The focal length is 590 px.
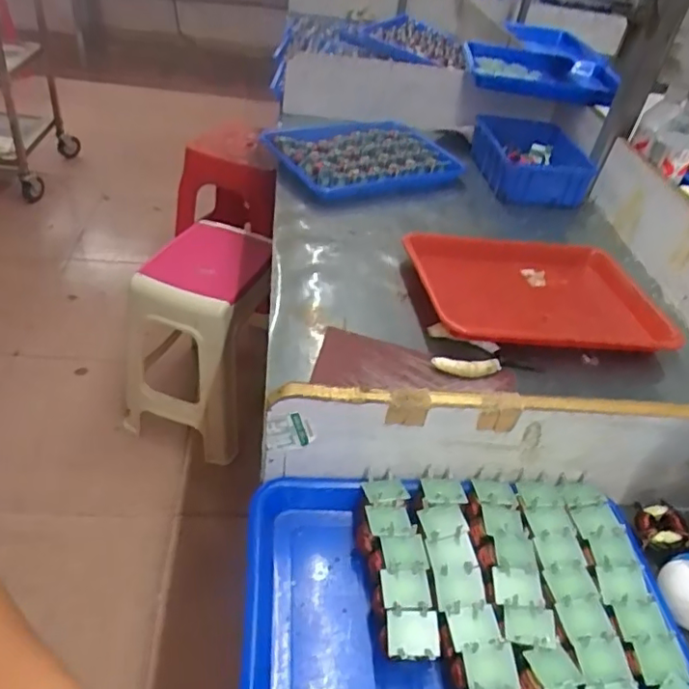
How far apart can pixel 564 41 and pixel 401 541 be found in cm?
199.5

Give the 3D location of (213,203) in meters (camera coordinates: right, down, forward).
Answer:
(-0.429, -0.464, 1.935)

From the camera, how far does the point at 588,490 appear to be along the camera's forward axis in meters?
0.535

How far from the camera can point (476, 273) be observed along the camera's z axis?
33.31 inches

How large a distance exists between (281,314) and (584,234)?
27.61 inches

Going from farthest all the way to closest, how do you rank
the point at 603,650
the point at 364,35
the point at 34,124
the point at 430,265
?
the point at 34,124, the point at 364,35, the point at 430,265, the point at 603,650

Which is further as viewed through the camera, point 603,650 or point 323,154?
point 323,154

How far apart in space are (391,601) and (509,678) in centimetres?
9.2

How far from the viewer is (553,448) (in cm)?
52.0

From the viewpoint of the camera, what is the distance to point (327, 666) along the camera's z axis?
1.394 feet

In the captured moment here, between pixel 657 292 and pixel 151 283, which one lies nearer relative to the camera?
pixel 657 292

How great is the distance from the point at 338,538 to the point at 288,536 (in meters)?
0.043

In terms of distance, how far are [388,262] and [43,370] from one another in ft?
4.076

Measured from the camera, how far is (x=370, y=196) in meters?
1.043

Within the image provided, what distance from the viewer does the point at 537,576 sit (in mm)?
455

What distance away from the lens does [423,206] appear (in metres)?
1.057

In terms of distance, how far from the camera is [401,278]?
849 mm

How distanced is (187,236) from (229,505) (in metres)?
0.673

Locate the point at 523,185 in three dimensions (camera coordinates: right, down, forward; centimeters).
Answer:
(33.9, -30.1, 111.8)

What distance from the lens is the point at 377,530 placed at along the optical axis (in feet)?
1.543

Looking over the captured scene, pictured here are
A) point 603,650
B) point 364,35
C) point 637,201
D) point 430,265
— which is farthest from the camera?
point 364,35

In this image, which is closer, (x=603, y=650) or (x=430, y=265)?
(x=603, y=650)

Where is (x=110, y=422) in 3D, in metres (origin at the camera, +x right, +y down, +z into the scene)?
(-0.612, 0.203, 1.542)
